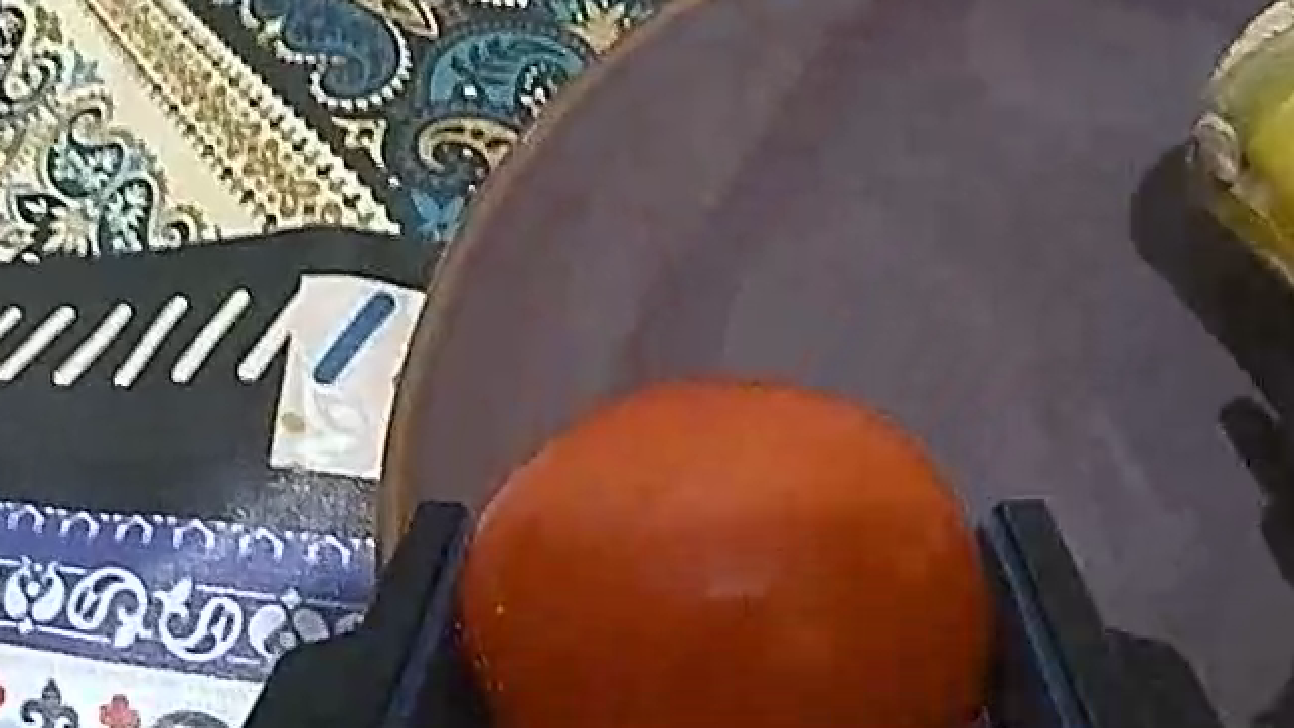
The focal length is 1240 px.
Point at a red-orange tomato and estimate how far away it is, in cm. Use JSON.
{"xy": [729, 614], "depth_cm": 9.7}
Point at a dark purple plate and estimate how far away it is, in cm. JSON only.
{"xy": [862, 169], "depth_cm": 16.8}
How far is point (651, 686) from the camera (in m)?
0.096
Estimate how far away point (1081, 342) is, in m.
0.163
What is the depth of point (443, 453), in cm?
13.3
